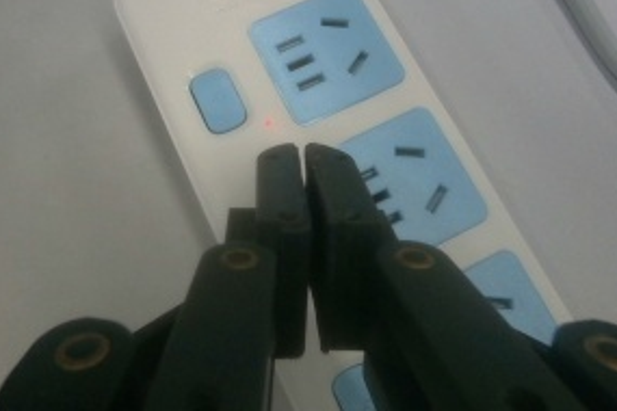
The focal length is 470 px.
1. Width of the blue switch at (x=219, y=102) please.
1.1 cm.
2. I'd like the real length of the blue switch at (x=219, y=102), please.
1.8 cm.
